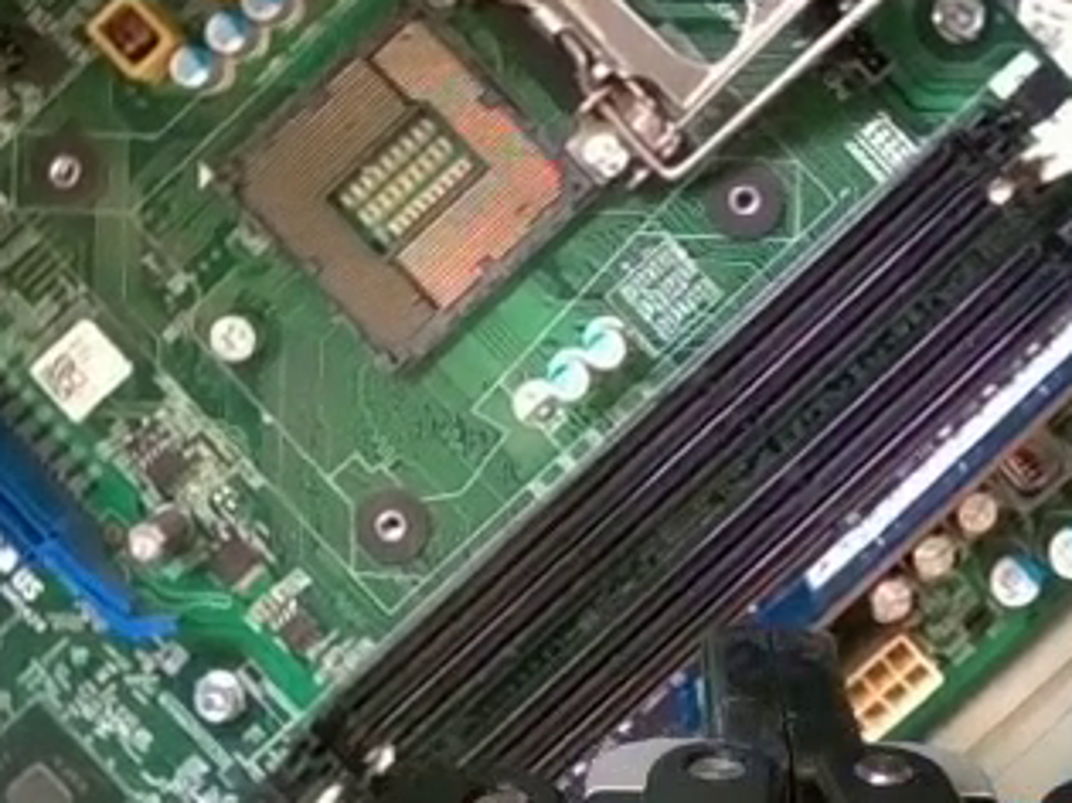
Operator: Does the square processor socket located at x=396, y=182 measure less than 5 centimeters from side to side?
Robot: yes
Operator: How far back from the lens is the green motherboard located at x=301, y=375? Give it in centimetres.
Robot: About 21.1 centimeters.
